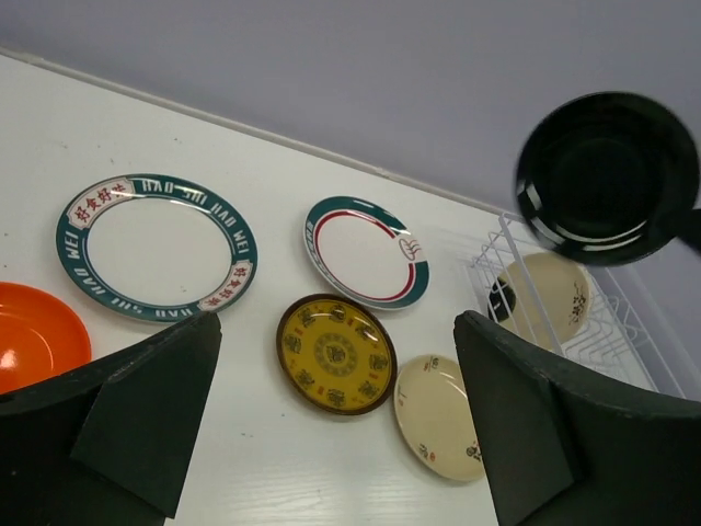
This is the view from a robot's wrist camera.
Which is nearer to us in this shot, the surface at 535,217 or the surface at 372,122?
the surface at 535,217
What distance separates the surface at 372,122 from the surface at 630,500? No need to be exact.
0.73 m
In terms of depth, which comes first from the camera: the surface at 663,287 or the surface at 177,253?
the surface at 177,253
